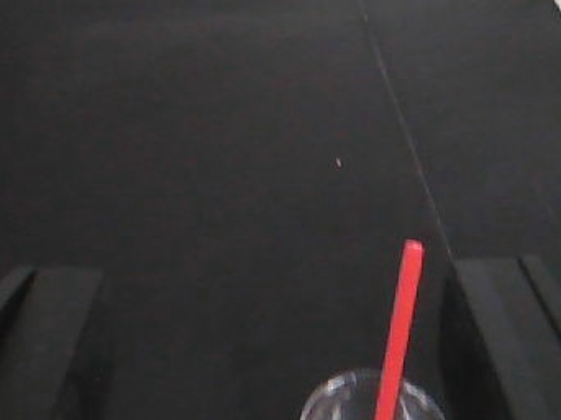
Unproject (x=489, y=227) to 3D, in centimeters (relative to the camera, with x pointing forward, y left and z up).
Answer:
(48.1, -12.3, -1.0)

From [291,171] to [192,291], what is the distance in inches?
4.13

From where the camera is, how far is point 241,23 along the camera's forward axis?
60.9 cm

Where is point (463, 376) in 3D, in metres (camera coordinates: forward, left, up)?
(0.106, -0.023, -0.021)

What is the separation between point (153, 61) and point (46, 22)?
0.10 metres

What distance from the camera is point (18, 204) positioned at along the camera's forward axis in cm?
48.9

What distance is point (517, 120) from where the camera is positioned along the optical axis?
0.54m

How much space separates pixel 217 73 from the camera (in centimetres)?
57.0

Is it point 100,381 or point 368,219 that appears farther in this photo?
point 368,219

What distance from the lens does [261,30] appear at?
23.72 inches

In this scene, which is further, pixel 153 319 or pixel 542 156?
pixel 542 156

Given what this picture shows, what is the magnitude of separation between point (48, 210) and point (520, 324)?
41.9cm

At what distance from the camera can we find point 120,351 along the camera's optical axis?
1.394ft

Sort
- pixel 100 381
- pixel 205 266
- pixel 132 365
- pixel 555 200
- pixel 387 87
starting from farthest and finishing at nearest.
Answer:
pixel 387 87
pixel 555 200
pixel 205 266
pixel 132 365
pixel 100 381

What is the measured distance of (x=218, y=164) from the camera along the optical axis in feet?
1.68

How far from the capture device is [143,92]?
0.56m

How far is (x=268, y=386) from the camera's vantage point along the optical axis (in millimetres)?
413

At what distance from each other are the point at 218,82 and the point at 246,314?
19.1 centimetres

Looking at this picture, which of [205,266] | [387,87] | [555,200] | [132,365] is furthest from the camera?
[387,87]

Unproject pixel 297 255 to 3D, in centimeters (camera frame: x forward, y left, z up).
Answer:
(46.6, -1.0, -2.5)

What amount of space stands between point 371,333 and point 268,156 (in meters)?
0.14

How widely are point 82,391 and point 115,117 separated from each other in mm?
454
